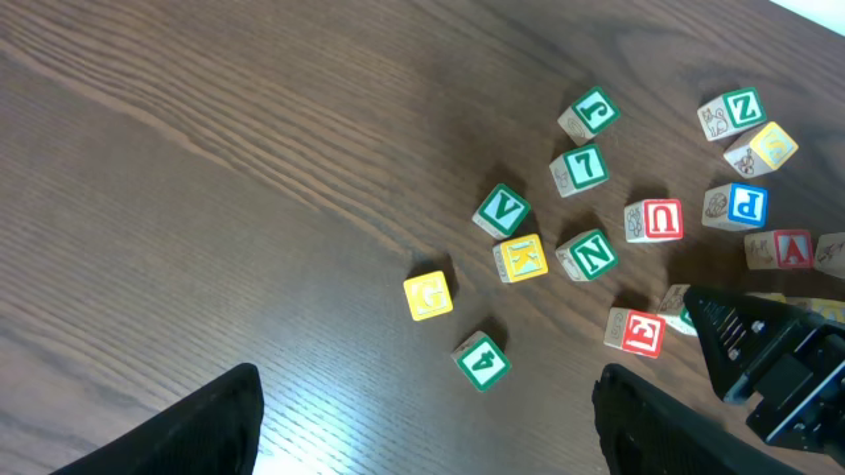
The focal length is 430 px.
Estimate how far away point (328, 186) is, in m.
0.348
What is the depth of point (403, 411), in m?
0.332
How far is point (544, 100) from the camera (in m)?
0.363
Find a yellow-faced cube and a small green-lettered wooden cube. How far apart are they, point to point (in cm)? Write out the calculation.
Yellow-faced cube: at (427, 289), depth ≈ 31.2 cm
Small green-lettered wooden cube: at (578, 169), depth ≈ 32.7 cm
Difference across the image ≈ 14.6 cm
Depth difference = 32.7 - 31.2 = 1.5 cm
Distance = √(difference across the image² + depth difference²) = √(14.6² + 1.5²) = 14.7 cm
